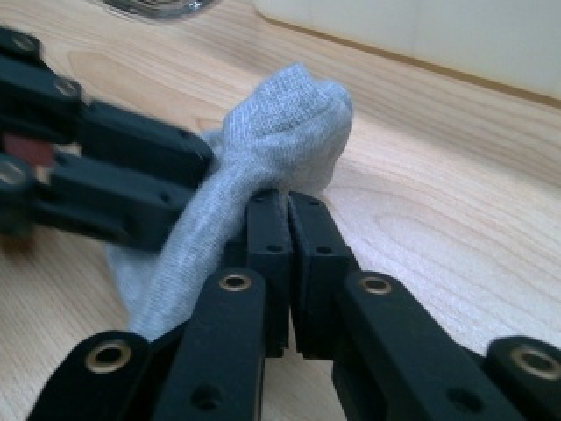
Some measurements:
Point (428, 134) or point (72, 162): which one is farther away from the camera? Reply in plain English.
Between point (428, 134) and point (72, 162), the greater distance from the camera belongs to point (428, 134).
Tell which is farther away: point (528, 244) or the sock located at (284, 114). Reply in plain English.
Of the two, point (528, 244) and the sock located at (284, 114), the farther is point (528, 244).
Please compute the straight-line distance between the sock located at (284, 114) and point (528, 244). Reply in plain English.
Taking depth into account, the sock located at (284, 114) and point (528, 244) are 9.2 centimetres apart.
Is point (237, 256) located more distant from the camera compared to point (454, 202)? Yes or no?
no
